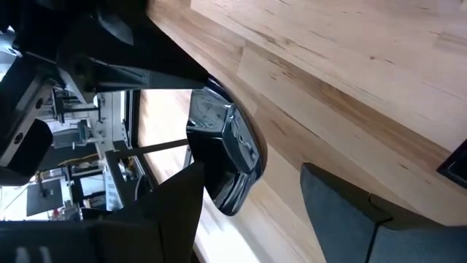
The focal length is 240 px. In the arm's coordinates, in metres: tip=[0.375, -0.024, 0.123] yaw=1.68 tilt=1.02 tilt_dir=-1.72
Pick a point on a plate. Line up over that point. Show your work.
Plate: at (226, 158)
Where the gripper would land: (382, 149)
Offset right in the picture ≈ -0.042 m
Offset up in the picture ≈ -0.001 m
Picture right, in the arm's axes = (cos(yaw), sin(yaw)) = (cos(1.68), sin(1.68)) = (-0.109, 0.994)
Picture up, in the arm's axes = (-sin(yaw), cos(yaw)) = (-0.994, -0.109)
Move = offset right * picture right + offset up * picture up = -0.042 * (-0.109, 0.994) + (-0.001) * (-0.994, -0.109) = (0.006, -0.042) m
Goal = tip + move = (0.375, -0.024) + (0.006, -0.042) = (0.381, -0.066) m
Length of the move = sqrt(0.006^2 + (-0.042)^2) = 0.042 m
Lined up already (within 0.02 m)? 0.042 >= 0.02, so no
